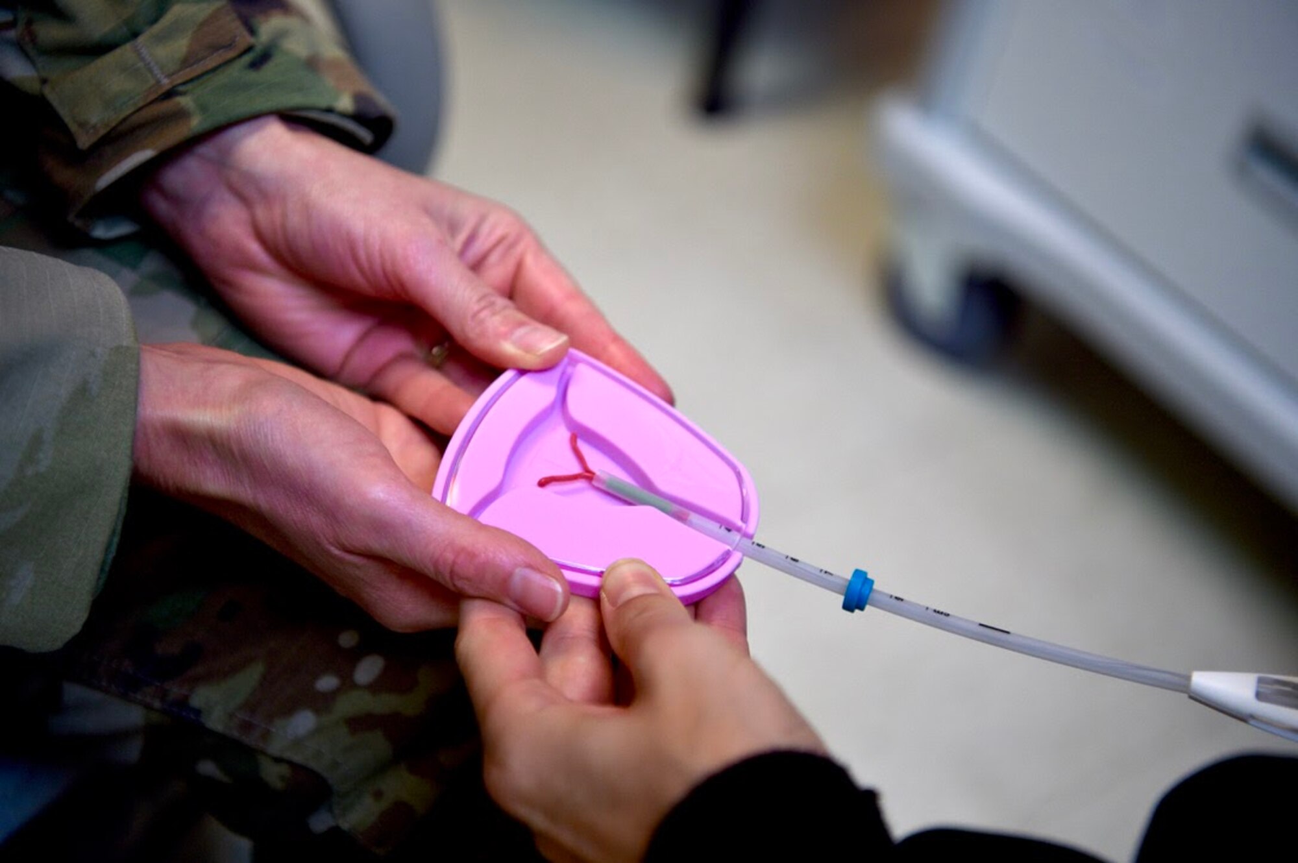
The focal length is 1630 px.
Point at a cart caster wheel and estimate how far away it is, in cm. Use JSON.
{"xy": [959, 318], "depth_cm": 127.7}
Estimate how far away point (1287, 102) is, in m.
0.94
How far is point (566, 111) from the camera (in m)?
1.53
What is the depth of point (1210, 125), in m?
0.99
